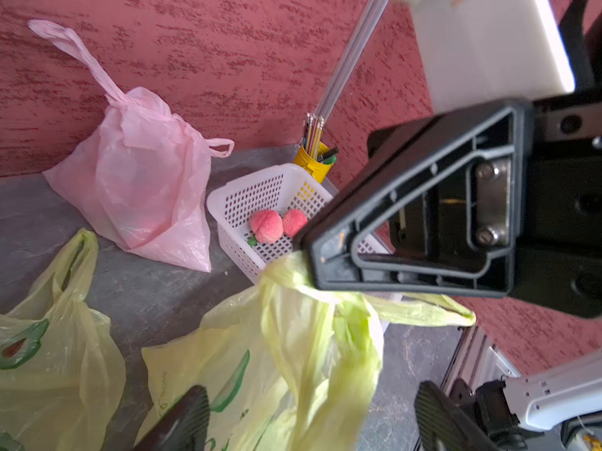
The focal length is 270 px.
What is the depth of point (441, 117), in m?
0.100
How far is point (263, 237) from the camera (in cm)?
53.9
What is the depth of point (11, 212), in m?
0.393
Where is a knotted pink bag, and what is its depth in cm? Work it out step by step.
Pixel: (141, 177)
Opposite edges: (76, 208), (156, 94)
Size in the image = sqrt((156 - 76)**2 + (208 - 94)**2) = 139 px
Real size ~ 20.0 cm
Distance = focal length * real size / size in the image = 270 * 20.0 / 139 = 38.8 cm
